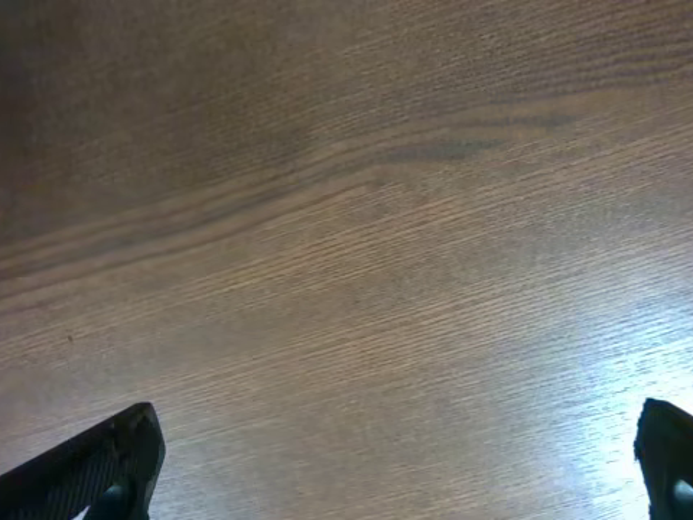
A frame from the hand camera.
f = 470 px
- What's the distance to the spot at (0, 156) from the camera position?
1. 267 mm
2. 159 mm
3. 448 mm
4. 752 mm
- 1
- i need the depth for the spot at (188, 221)
1. 256 mm
2. 153 mm
3. 427 mm
- 1
- I want to know how far the spot at (124, 338) is from the camera.
1. 153 mm
2. 50 mm
3. 268 mm
4. 87 mm
- 3
